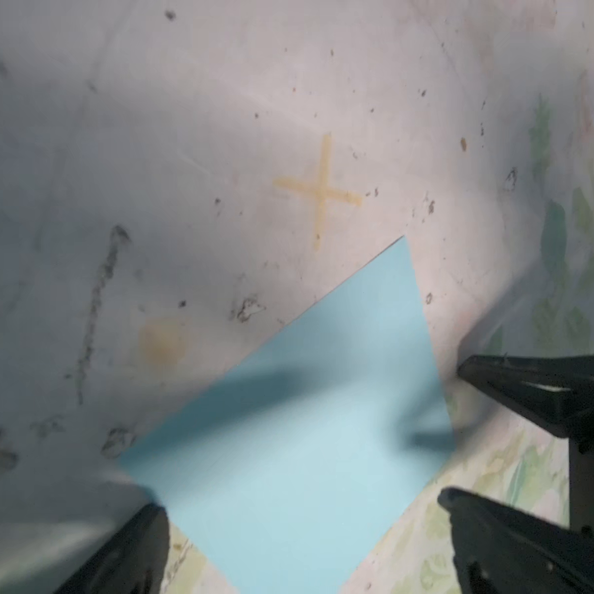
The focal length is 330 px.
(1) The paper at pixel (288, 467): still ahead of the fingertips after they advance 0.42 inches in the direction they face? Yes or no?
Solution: yes
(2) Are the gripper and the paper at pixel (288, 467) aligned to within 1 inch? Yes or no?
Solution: yes
